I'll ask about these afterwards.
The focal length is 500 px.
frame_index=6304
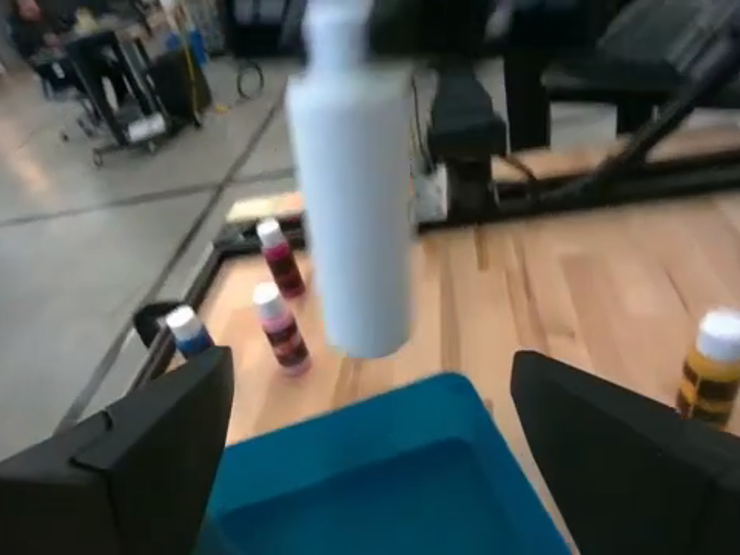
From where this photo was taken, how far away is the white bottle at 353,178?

20cm

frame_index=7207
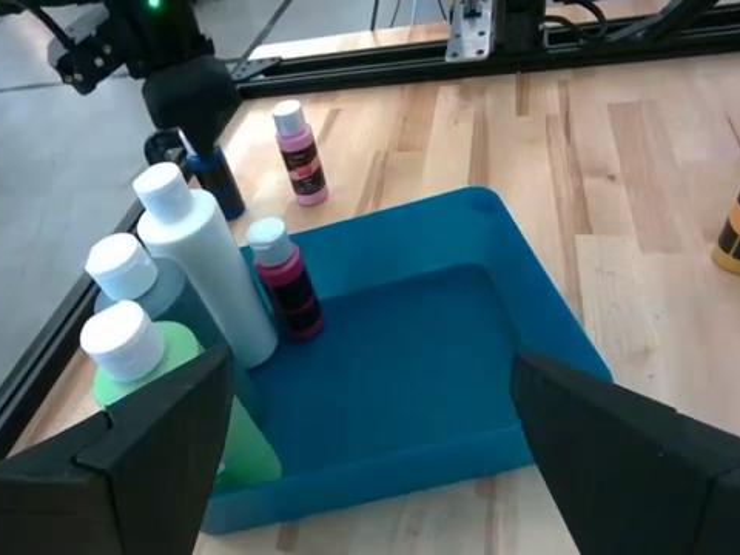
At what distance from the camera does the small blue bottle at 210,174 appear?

47cm

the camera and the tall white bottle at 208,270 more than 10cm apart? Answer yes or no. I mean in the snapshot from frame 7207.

yes

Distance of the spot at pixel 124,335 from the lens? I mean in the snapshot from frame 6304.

218cm

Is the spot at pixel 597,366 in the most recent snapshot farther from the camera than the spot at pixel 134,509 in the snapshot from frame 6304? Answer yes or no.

yes

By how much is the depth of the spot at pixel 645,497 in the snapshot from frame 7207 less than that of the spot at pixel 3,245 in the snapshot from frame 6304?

319cm

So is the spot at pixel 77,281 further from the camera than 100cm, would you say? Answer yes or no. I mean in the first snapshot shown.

yes

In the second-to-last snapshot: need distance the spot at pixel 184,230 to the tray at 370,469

271cm

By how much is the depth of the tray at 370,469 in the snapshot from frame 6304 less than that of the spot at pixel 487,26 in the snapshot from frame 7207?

22cm

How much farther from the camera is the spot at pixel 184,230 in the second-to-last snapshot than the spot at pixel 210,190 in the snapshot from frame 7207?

238cm

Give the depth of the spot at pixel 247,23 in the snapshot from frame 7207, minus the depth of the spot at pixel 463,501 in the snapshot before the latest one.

305cm

